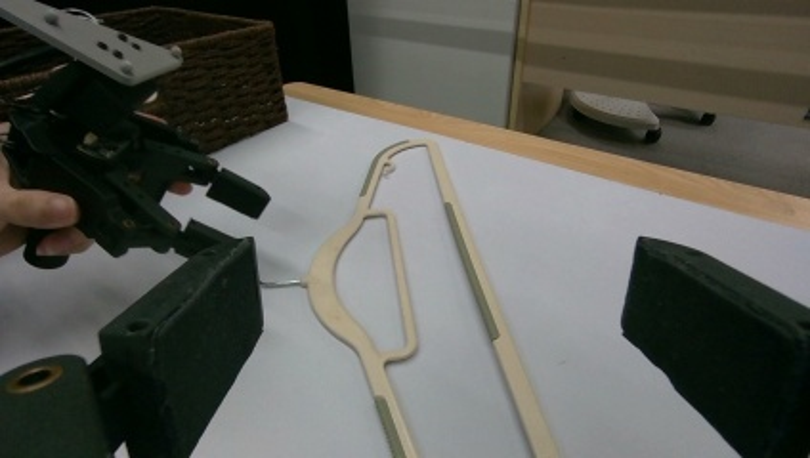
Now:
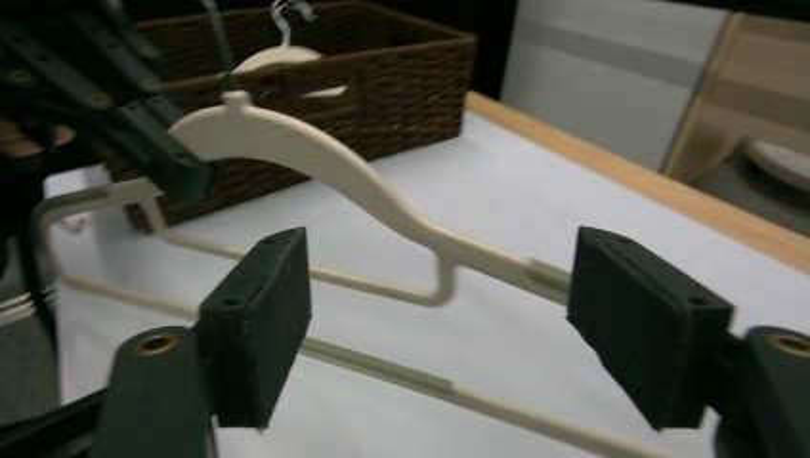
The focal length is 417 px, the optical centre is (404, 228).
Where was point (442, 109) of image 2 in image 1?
[260, 97]
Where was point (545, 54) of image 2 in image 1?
[383, 44]
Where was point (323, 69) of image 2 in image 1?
hidden
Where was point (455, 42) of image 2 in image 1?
[252, 29]
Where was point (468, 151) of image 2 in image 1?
[297, 132]
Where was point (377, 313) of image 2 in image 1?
hidden
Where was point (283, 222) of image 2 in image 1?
hidden
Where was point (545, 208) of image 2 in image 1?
[367, 165]
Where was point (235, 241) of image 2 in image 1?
hidden
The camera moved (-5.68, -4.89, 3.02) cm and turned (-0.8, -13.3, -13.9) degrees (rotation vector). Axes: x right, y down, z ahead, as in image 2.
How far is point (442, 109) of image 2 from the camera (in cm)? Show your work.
Same point in image 1: (260, 97)
Lens distortion: small
Without the rotation = (260, 97) rotated by (0.8, 13.3, 13.9) degrees = (395, 78)
Disparity in x = 395 - 442 = -47 px
Pixels from centre = 395 - 404 = -9 px
Depth = (focal length · move right - pixels from centre · move ahead) / disparity = (417 · (-5.68) - (-9) · 3.02) / (-47) = (-2368.56 - (-27.18)) / (-47) = -2341.38 / (-47) = 49.8 cm
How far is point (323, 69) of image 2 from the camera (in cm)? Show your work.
Same point in image 1: hidden, so can't triangulate
Estimated depth ≈ 38.2 cm
